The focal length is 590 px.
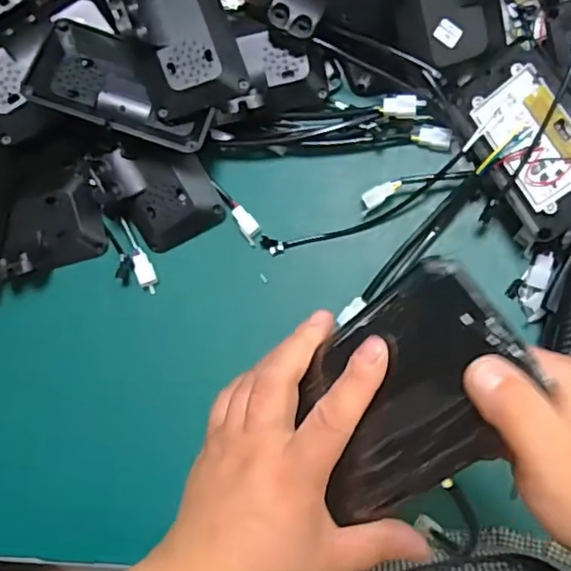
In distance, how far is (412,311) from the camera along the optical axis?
284 millimetres

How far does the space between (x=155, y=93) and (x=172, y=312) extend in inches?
7.96

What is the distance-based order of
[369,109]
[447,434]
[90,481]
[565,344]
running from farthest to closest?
[90,481], [369,109], [565,344], [447,434]

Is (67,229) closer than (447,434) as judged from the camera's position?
No

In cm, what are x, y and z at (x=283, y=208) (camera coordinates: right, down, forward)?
(-0.2, -7.4, 57.9)

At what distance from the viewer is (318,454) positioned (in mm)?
284

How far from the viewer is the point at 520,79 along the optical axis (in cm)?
49.2

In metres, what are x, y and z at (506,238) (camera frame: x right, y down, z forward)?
(0.205, -0.044, 0.542)

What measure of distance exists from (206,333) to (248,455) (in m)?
0.29

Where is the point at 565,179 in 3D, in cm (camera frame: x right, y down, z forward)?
(22.8, -8.7, 47.2)

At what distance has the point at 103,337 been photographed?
60.4 cm

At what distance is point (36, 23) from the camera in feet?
1.75

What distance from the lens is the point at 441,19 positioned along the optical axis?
1.650 feet

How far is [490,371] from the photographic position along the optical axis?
25.1 centimetres

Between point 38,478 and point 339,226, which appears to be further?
point 38,478

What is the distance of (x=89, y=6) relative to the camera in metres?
0.56

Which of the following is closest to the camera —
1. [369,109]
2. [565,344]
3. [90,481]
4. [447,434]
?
[447,434]

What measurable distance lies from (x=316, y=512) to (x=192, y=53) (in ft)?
1.31

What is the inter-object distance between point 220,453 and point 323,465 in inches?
2.29

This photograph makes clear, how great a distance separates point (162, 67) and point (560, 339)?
0.41 metres

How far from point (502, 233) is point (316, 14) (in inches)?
10.12

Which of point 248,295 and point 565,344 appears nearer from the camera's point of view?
point 565,344

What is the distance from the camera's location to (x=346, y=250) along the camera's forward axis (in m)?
0.57
